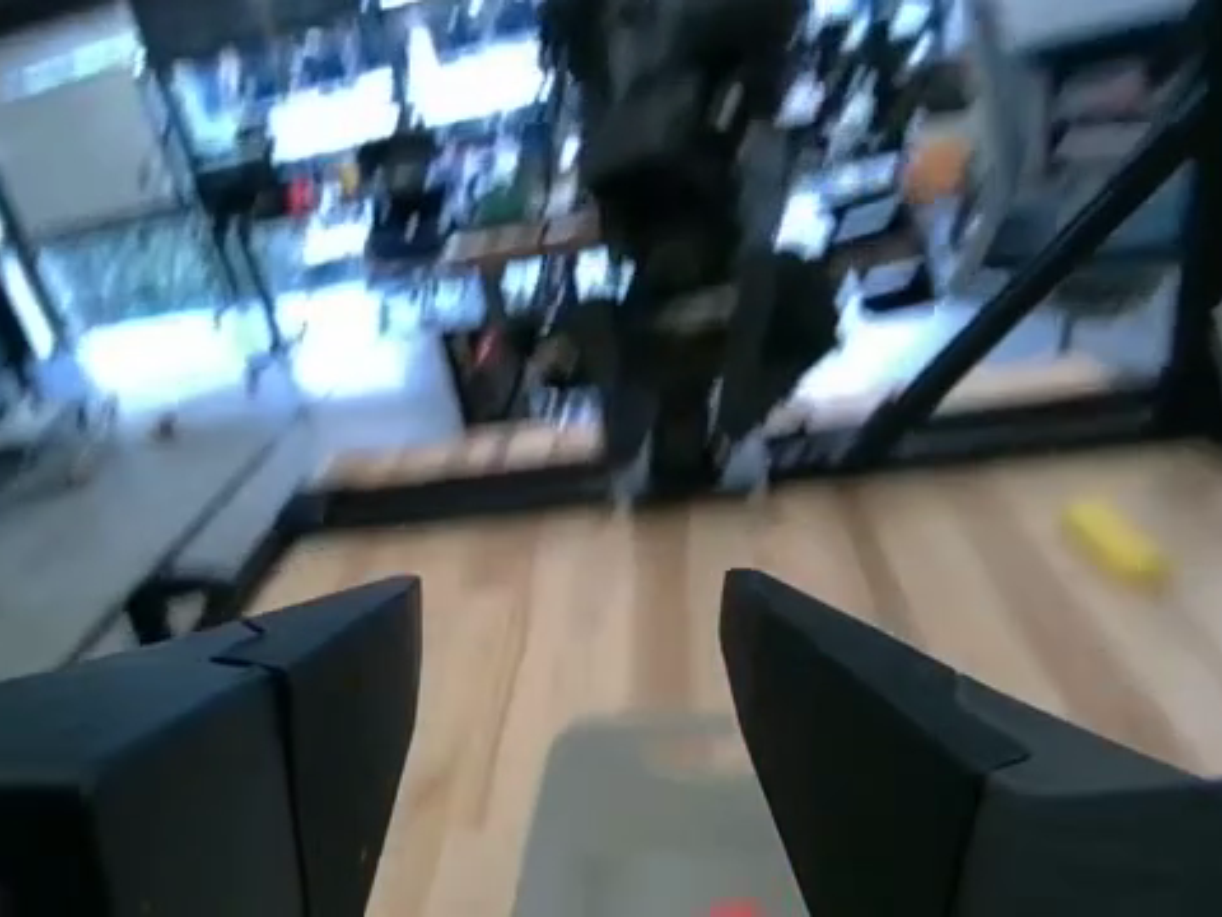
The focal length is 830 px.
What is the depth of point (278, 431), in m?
3.59
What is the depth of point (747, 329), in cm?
31.3
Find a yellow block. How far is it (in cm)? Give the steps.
Position in the image: (1111, 538)
Edge pixels: (1069, 506), (1163, 584)
Size in pixels = √((1163 - 1069)² + (584 - 506)²) = 122 px
True size ≈ 7.0 cm
Distance = focal length · true size / size in pixels = 830 · 7.0 / 122 = 47.6 cm
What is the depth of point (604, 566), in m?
0.62
